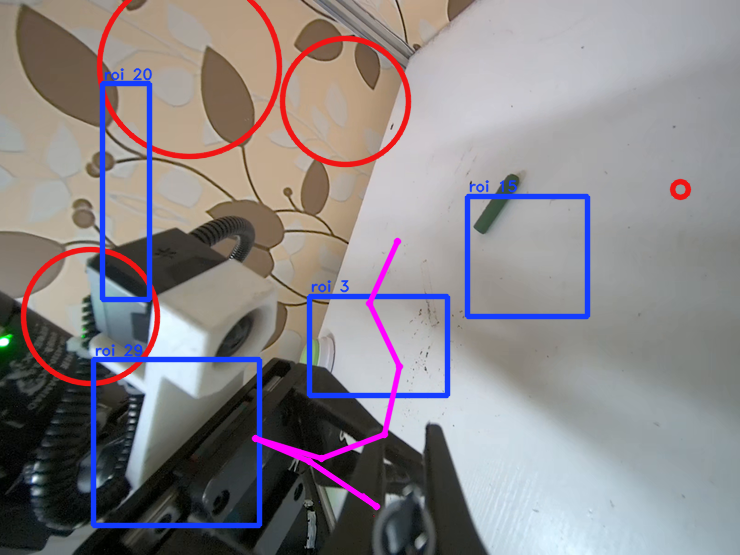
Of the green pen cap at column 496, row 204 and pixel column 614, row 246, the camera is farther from the green pen cap at column 496, row 204.
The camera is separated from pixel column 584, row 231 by 8.2 inches.
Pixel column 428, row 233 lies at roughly 15.3 inches from the camera.
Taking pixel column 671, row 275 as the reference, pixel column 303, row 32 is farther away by 18.0 inches.
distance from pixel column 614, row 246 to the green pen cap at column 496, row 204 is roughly 4.4 inches
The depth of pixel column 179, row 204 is 23.1 inches.
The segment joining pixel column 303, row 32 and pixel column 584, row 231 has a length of 25.5 inches.
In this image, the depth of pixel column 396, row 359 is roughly 14.9 inches.
